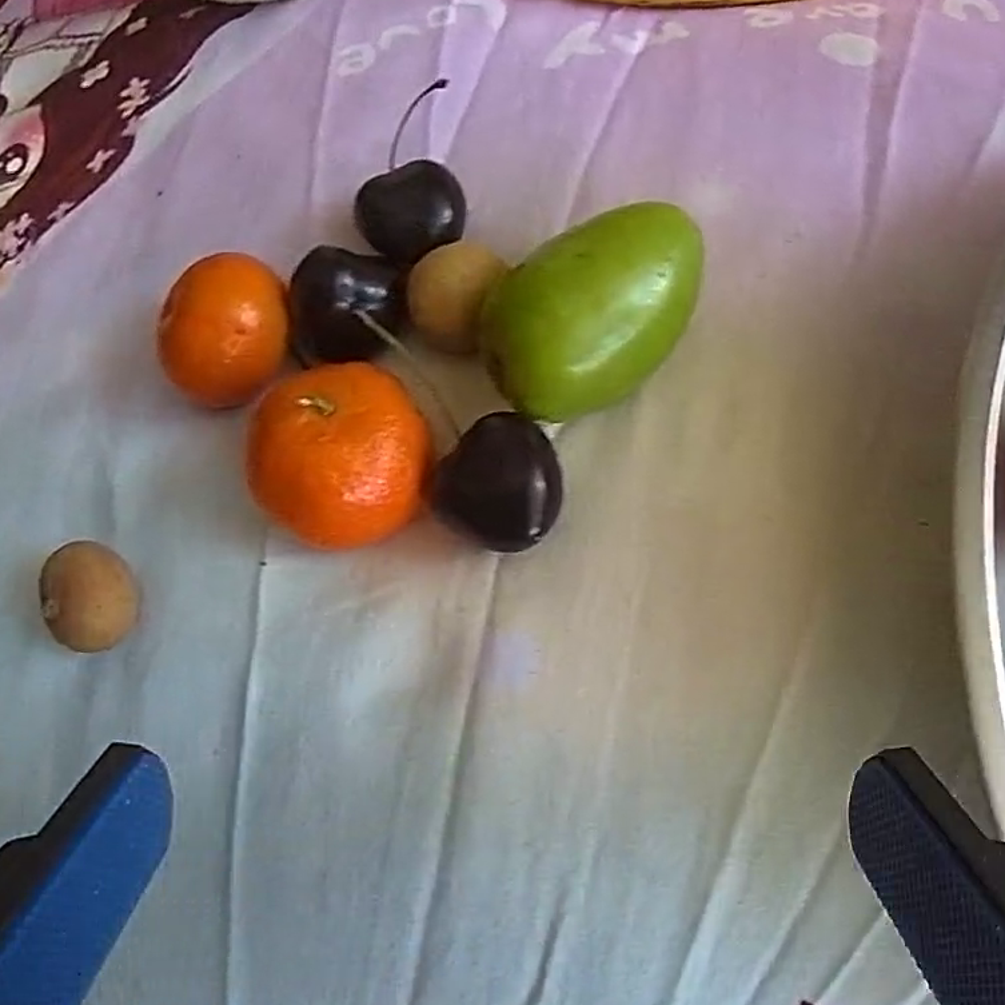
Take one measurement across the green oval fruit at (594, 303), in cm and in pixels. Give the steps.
Actual span ≈ 3.5 cm
Edges: (544, 242), (652, 372)
Span in the image = sqrt((652 - 544)^2 + (372 - 242)^2) = 169 px
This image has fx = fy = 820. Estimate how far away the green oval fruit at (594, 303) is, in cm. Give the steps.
Distance from the camera = focal length * actual span / span in the image = 820 * 3.5 / 169 = 17.0 cm
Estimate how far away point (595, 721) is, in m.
0.159
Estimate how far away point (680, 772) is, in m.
0.153
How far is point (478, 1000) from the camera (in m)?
0.144
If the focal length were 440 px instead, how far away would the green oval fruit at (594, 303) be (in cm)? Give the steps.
Distance from the camera = focal length * actual span / span in the image = 440 * 3.5 / 169 = 9.1 cm
